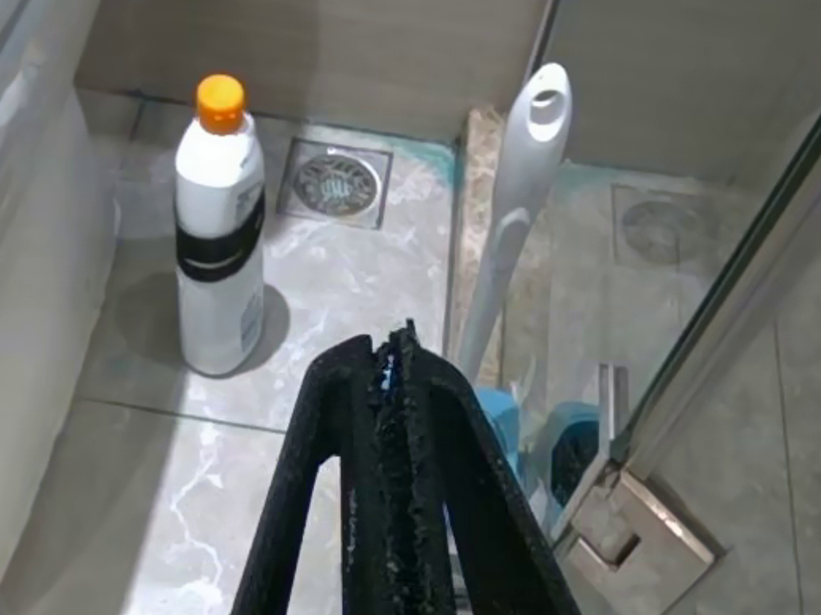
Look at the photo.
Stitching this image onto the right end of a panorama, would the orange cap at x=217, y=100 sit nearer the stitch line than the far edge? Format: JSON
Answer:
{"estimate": "yes"}
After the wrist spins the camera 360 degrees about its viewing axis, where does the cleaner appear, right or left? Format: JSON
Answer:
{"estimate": "left"}
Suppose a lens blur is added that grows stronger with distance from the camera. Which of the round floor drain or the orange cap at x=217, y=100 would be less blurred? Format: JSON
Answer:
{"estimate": "the orange cap"}
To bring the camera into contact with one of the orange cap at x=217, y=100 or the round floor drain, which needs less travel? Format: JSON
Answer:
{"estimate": "the orange cap"}
